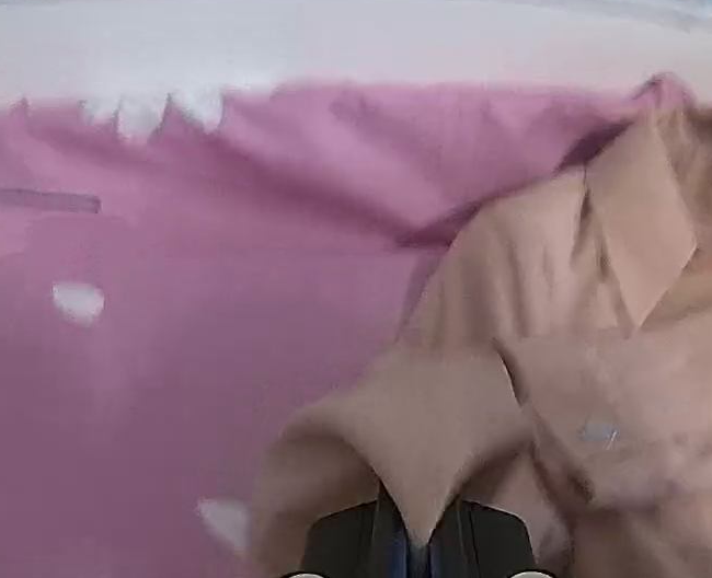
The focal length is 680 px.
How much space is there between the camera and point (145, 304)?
36.5 centimetres

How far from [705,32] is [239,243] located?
0.358 m

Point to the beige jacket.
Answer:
(685, 339)

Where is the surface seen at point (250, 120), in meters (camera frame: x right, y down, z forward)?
(-0.067, -0.105, 0.411)

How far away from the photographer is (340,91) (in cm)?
42.3

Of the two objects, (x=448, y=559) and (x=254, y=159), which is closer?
(x=448, y=559)

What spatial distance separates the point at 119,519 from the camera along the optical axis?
266mm

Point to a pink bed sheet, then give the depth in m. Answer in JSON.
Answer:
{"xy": [148, 350], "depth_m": 0.339}

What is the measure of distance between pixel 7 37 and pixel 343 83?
243 millimetres

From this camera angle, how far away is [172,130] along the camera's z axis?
0.414 meters

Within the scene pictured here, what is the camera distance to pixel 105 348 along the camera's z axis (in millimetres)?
338

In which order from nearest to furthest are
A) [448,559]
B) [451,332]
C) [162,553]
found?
[448,559]
[162,553]
[451,332]

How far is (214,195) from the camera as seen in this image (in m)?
0.425

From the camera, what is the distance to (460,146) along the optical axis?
0.438 m

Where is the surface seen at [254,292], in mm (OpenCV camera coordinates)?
(-57, 2, 378)

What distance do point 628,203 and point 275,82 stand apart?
24.3cm

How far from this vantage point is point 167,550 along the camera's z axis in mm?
258

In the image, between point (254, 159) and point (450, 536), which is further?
point (254, 159)

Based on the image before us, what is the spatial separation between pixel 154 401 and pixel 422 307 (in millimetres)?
155
